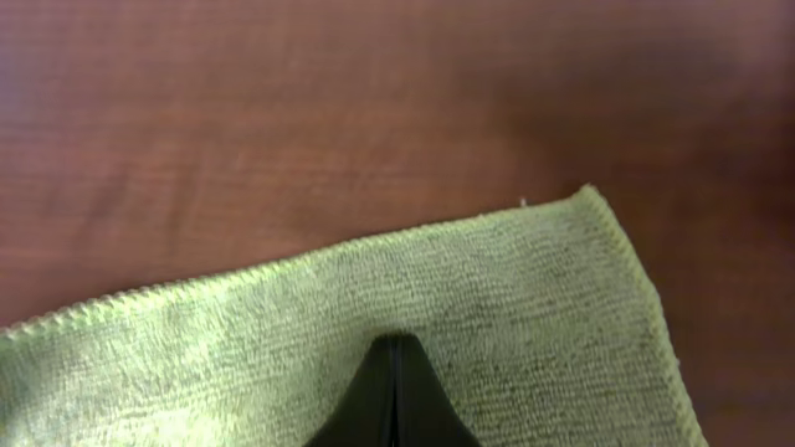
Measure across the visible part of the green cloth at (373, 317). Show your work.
Real size ~ 15.8 cm
Edges: (45, 317), (662, 317)
Size in pixels = 662 - 45 = 617 px
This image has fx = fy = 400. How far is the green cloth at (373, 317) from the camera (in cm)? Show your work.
Depth = focal length * real size / size in pixels = 400 * 15.8 / 617 = 10.2 cm
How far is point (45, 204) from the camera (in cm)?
11.7
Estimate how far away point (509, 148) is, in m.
0.115
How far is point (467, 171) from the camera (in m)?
0.113
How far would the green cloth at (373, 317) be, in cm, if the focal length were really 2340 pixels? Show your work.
Depth = focal length * real size / size in pixels = 2340 * 15.8 / 617 = 59.9 cm
